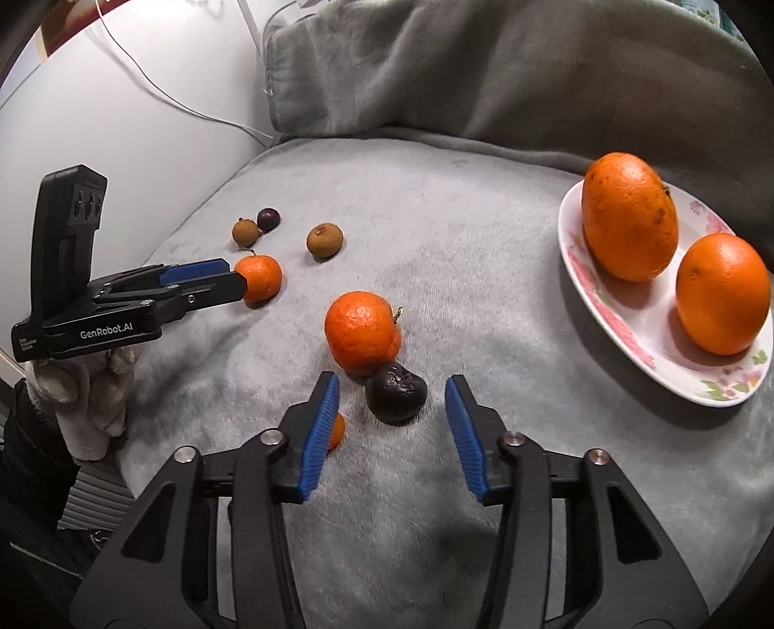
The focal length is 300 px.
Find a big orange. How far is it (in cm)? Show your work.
Pixel: (361, 330)
Edges: (328, 344), (394, 321)
Size in pixels = sqrt((394 - 328)^2 + (344 - 321)^2) = 70 px
True size ≈ 3.2 cm
Depth = focal length * true size / size in pixels = 300 * 3.2 / 70 = 13.7 cm
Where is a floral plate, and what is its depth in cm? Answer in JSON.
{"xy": [638, 315], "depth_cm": 12.3}
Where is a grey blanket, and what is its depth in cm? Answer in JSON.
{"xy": [453, 234], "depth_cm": 19.7}
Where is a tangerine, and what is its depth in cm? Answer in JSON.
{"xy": [261, 271], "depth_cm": 18.8}
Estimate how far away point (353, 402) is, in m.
0.14
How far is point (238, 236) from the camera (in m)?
0.25
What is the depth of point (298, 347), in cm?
17.0
